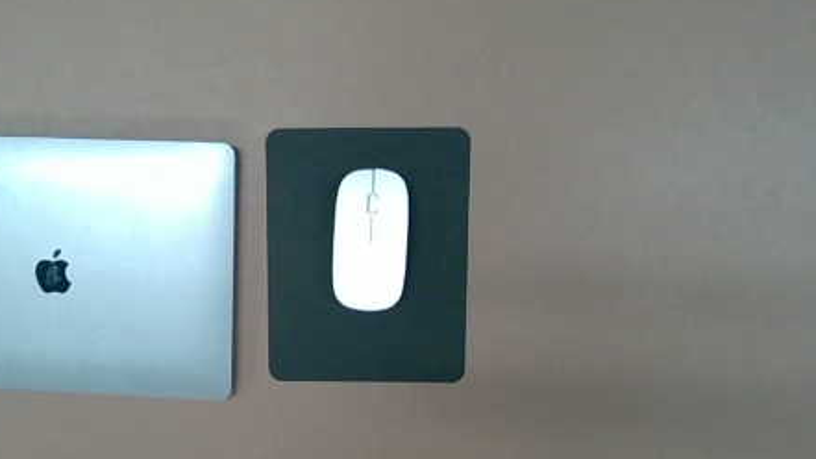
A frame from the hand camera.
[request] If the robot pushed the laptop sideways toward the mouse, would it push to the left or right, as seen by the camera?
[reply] right
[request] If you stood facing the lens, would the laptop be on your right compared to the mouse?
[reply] yes
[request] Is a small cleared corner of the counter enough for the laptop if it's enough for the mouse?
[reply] no
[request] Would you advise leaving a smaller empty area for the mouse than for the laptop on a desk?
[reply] yes
